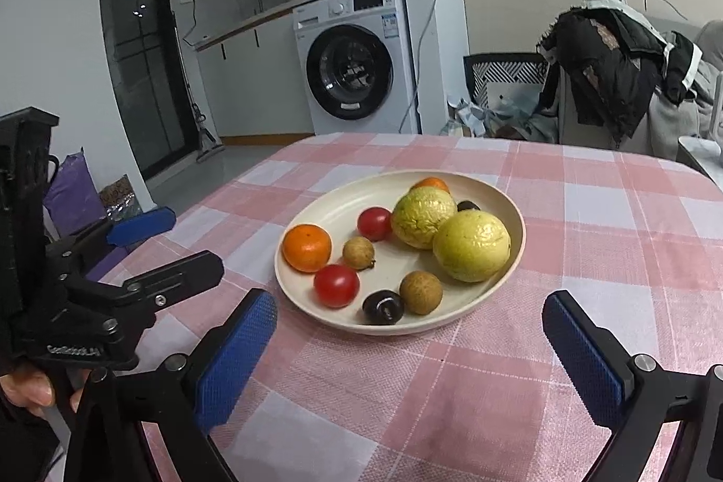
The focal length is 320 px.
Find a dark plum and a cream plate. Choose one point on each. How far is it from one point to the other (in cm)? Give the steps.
Dark plum: at (382, 307), depth ≈ 19.1 cm
Cream plate: at (332, 204), depth ≈ 31.7 cm
Offset across the image ≈ 8.7 cm
Depth offset = 31.7 − 19.1 = 12.6 cm
Distance = √(offset across the image² + depth offset²) = √(8.7² + 12.6²) = 15.3 cm
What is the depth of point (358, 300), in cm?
22.1
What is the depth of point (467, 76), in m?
1.760
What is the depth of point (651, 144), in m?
0.889
